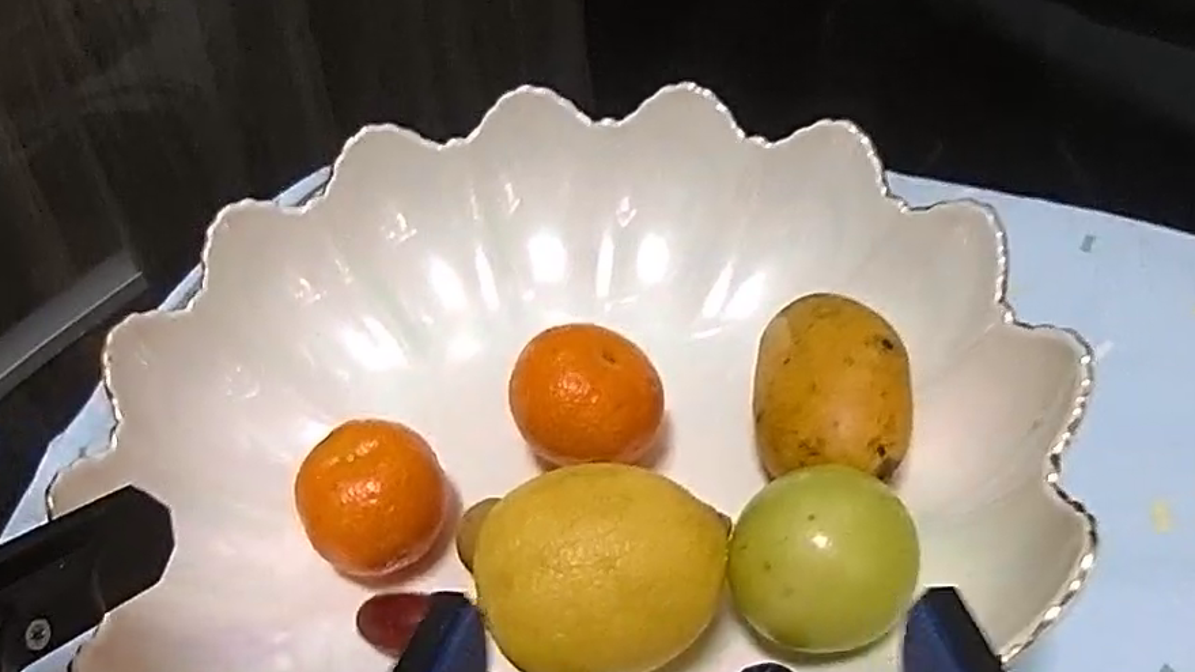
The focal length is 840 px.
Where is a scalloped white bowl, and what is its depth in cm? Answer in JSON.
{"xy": [574, 210], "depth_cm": 30.4}
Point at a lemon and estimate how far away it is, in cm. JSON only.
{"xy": [594, 570], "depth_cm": 17.8}
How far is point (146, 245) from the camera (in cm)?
47.0
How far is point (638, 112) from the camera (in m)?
0.302
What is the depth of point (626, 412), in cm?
23.5
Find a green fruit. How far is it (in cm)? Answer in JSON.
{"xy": [825, 557], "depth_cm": 19.1}
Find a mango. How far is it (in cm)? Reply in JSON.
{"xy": [832, 387], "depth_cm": 23.2}
